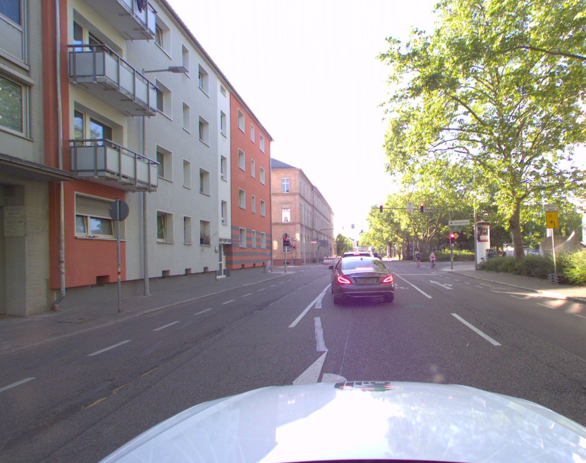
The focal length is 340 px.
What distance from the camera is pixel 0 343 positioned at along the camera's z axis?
302 inches

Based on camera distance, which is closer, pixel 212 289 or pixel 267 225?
pixel 212 289

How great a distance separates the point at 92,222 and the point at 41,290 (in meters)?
2.94

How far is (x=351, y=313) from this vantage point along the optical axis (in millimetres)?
8485

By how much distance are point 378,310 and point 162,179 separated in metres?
11.5

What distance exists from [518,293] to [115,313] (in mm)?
13101

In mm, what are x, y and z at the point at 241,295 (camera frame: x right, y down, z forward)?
(-1890, 2557, 14173)

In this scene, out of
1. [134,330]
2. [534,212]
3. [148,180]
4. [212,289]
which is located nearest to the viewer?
[134,330]

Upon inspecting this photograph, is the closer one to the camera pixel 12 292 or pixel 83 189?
pixel 12 292

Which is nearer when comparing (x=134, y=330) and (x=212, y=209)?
(x=134, y=330)

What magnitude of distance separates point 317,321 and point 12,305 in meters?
8.14

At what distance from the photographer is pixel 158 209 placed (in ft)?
51.8

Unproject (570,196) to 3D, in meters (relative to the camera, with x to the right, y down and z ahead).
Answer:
(17.13, -2.26, 18.46)

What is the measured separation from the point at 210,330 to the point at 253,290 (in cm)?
853

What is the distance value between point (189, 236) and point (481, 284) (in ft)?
47.6

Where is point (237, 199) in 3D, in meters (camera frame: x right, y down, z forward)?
(-3.51, -2.11, 24.63)

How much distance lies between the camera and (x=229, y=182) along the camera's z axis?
23.6 meters

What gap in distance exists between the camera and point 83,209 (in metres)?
12.4

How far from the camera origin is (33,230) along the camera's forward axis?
34.8 ft

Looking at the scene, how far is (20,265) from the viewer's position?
34.1 feet

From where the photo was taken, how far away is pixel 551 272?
13.7 meters

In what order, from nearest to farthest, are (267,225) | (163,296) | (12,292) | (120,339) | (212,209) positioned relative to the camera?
(120,339)
(12,292)
(163,296)
(212,209)
(267,225)

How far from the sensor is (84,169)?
11488 millimetres
